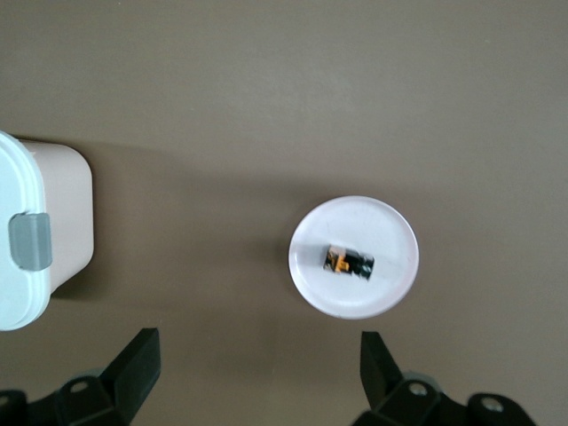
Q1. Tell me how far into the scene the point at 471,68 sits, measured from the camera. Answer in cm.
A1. The camera is 44.8 centimeters from the point at 471,68.

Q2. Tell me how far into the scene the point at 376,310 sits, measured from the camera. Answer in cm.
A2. The camera is 51.4 centimeters from the point at 376,310.

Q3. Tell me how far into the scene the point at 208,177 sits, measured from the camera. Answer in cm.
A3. The camera is 50.4 centimeters from the point at 208,177.

